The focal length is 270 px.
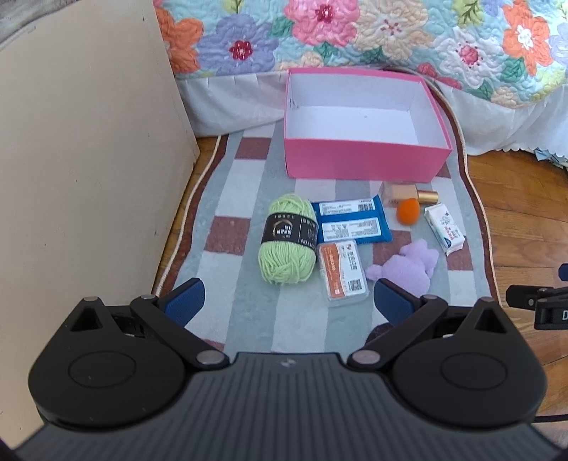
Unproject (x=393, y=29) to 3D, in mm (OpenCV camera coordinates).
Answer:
(200, -356, 371)

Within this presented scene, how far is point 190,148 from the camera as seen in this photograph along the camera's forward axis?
486mm

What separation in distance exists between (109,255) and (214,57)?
0.401 metres

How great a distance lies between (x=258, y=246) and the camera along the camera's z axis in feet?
1.340

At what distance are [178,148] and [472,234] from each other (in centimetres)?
56.2

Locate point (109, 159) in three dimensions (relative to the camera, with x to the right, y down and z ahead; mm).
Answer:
(-214, -74, 264)

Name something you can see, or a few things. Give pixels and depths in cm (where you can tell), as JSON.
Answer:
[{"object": "orange sponge ball", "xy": [408, 211], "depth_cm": 39.5}, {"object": "blue wipes pack", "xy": [351, 222], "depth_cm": 40.5}, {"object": "orange-labelled clear packet", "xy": [342, 271]}, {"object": "white tissue pack", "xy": [443, 227], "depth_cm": 38.9}, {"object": "green yarn ball", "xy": [287, 239], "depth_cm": 33.4}, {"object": "gold-capped bottle", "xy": [408, 194], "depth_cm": 41.4}]

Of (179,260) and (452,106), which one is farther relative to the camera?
(452,106)

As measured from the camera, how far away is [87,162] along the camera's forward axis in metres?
0.226

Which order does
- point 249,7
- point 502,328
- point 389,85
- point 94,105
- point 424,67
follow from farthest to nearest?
point 389,85 > point 424,67 > point 249,7 > point 94,105 > point 502,328

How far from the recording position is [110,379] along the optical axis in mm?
44

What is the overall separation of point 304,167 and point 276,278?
206mm

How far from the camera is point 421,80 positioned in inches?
17.62

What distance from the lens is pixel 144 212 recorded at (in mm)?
352

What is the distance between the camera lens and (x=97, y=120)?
23.0 centimetres

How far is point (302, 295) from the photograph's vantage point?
0.364m

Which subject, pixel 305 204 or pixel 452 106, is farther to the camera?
pixel 452 106

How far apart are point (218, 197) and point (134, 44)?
30.0 cm
